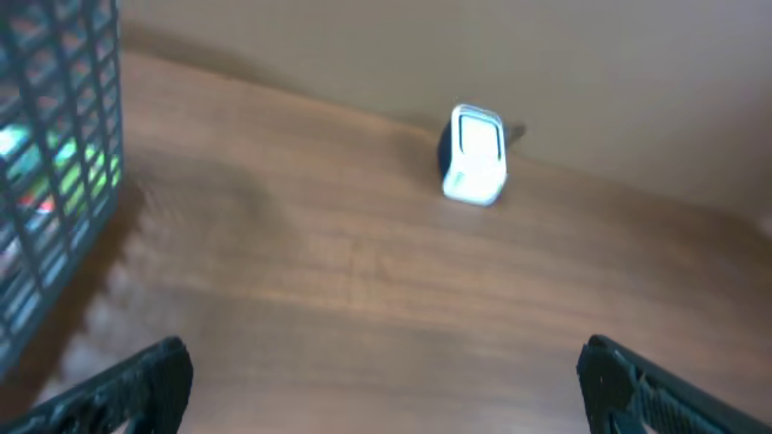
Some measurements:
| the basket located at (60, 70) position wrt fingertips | 19.4 cm to the left; 5.0 cm up; 17.6 cm forward |
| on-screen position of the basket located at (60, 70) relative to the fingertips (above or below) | above |
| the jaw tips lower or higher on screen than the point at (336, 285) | lower |
